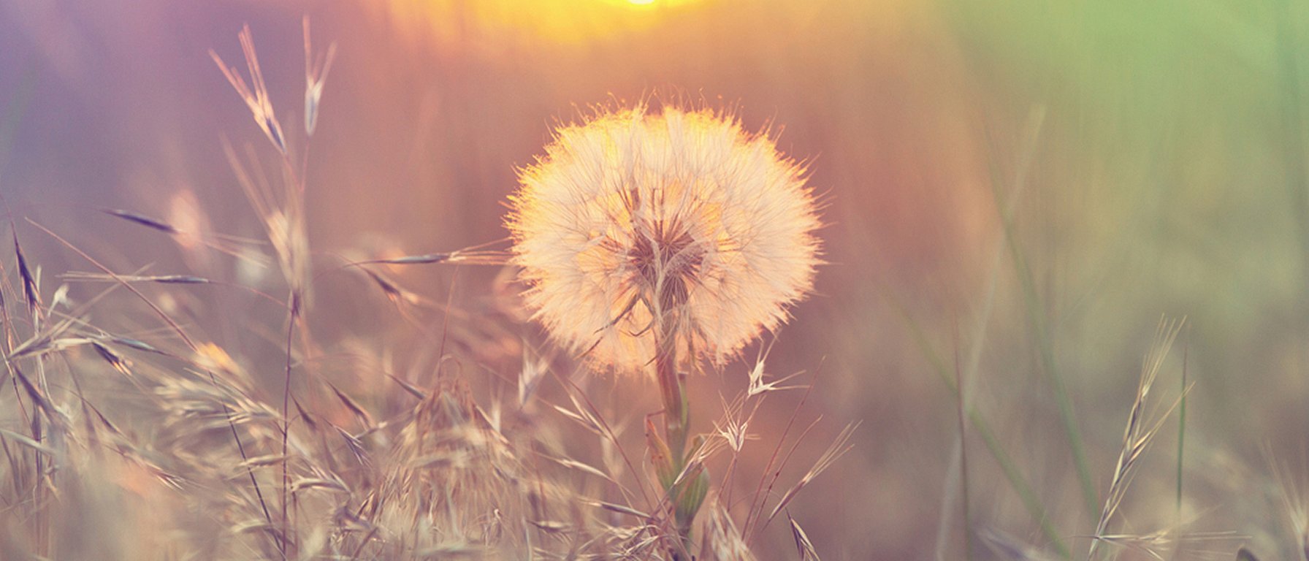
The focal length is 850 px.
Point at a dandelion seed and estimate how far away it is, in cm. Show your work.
Location: (662, 236)
Opposite edges: (513, 238), (811, 233)
Span in pixels = sqrt((811 - 513)^2 + (238 - 233)^2) = 298 px
Actual span ≈ 7.2 cm
Distance = focal length * actual span / span in pixels = 850 * 7.2 / 298 = 20.5 cm
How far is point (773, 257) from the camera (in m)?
0.208
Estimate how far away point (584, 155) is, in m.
0.204
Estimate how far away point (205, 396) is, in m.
0.179
